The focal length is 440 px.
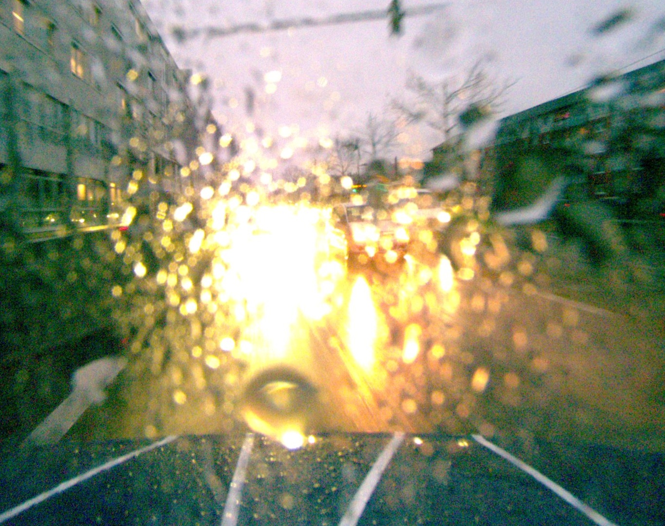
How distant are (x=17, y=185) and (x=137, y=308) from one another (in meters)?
12.2

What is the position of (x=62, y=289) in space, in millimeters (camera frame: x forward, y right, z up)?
(8582, -5745, -579)

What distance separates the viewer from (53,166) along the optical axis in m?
18.1

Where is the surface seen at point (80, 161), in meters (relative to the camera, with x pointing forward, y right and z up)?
(21.00, -13.47, 5.34)

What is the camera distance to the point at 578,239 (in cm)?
1937

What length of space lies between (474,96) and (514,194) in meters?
67.8

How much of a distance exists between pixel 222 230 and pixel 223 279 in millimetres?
16837

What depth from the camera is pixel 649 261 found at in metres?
12.5

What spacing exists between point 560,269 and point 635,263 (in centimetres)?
198

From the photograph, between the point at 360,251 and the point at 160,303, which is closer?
the point at 160,303

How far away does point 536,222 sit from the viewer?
101 feet

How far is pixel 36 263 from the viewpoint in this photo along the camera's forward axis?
1177cm

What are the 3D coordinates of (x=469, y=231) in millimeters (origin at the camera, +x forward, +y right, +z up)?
(18562, 5069, 1355)

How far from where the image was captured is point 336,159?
4717 cm

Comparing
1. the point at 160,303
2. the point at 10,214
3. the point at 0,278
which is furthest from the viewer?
the point at 10,214

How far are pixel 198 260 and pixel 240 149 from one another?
69.3 feet

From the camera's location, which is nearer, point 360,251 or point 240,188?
point 360,251

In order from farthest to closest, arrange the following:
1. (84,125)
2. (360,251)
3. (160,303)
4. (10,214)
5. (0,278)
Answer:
1. (84,125)
2. (10,214)
3. (360,251)
4. (0,278)
5. (160,303)

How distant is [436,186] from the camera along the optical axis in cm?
2378

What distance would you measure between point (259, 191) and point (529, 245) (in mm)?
60463

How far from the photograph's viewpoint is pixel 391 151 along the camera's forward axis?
111 feet

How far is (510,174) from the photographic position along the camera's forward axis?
3251 inches

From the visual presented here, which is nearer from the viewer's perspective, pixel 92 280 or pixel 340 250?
pixel 92 280
